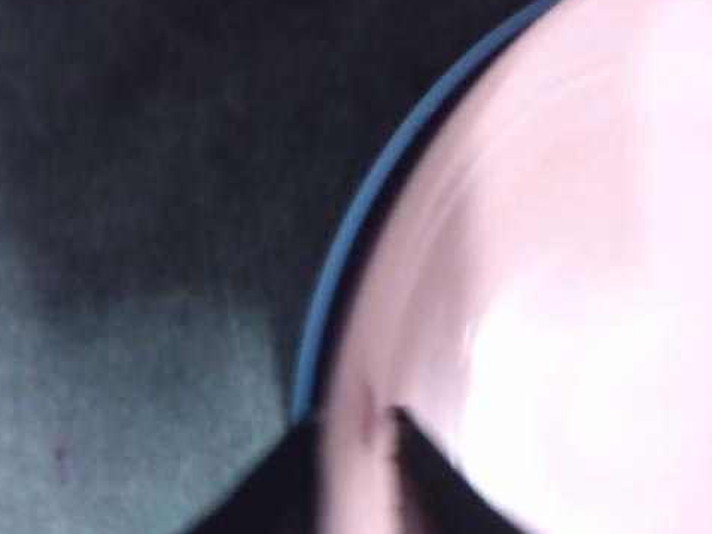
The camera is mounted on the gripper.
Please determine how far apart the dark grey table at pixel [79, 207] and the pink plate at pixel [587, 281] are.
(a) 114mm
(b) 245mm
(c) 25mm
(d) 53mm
a
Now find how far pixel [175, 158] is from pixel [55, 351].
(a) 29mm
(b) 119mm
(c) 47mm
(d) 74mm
c
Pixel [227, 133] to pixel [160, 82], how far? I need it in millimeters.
17mm.
